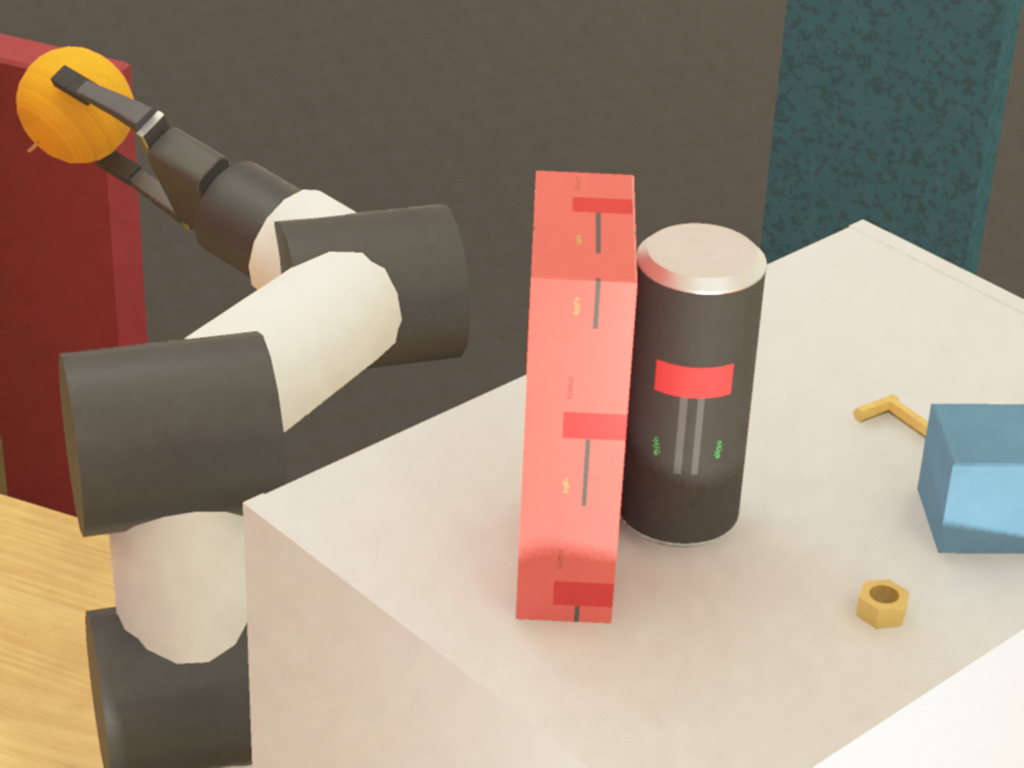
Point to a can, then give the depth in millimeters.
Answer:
[691, 383], 922 millimeters

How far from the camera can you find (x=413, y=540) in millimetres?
969

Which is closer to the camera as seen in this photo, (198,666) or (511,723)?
(511,723)

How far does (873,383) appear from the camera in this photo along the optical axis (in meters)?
1.088

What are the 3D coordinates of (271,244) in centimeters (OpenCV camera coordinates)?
(-15.6, -9.0, 146.2)

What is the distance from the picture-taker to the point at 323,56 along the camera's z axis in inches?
154.02

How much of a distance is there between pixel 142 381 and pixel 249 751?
228 millimetres

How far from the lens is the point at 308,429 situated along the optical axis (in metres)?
2.946

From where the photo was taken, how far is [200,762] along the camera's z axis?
4.201ft

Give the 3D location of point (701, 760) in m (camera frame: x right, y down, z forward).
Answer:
(0.072, 0.143, 0.859)

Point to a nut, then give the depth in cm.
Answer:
[882,603], 92.8 cm

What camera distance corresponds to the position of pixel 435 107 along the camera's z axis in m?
3.759

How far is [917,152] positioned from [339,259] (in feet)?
4.589

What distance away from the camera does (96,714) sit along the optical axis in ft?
4.343

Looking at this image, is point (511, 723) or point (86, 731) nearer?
point (511, 723)

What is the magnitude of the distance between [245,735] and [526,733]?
43.0 cm

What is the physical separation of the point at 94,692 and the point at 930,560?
0.556 m

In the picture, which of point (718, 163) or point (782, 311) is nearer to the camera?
point (782, 311)

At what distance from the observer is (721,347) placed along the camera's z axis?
914 millimetres
